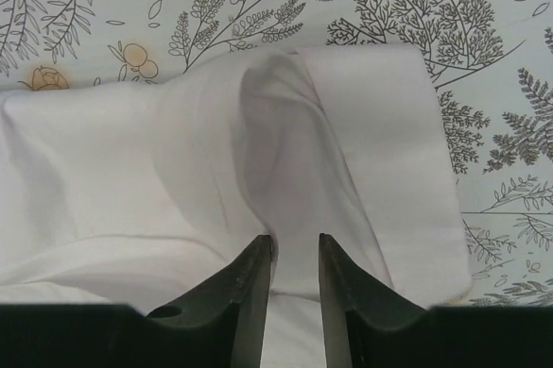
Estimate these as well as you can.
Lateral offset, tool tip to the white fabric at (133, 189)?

Left 7.9 cm.

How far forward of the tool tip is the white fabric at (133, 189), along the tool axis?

About 3.7 cm.

